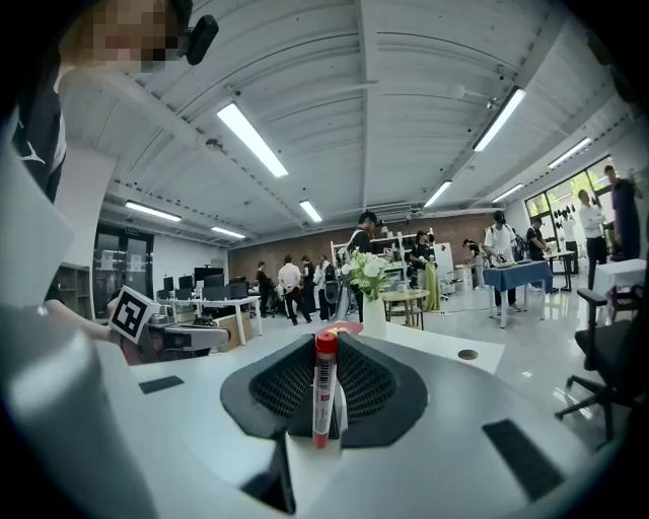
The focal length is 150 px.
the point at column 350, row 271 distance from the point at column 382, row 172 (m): 3.0
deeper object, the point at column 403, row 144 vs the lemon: not visible
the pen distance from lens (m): 0.1
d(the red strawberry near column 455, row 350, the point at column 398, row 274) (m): red strawberry not found
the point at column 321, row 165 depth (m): 2.4
